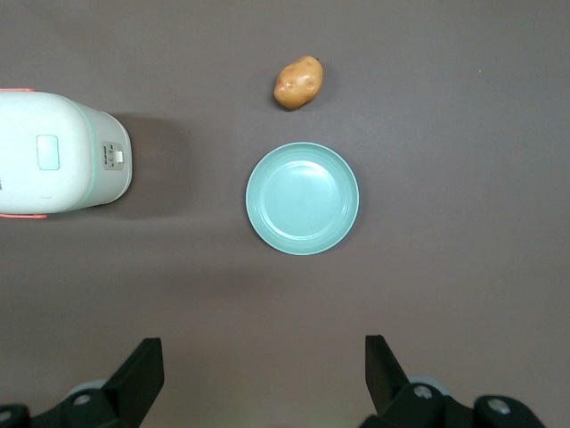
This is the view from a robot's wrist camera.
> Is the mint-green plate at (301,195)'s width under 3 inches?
no
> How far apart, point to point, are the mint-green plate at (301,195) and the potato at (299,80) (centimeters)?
around 19.4 centimeters
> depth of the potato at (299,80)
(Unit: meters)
around 0.554 meters
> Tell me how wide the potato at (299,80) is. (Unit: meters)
around 0.088 meters
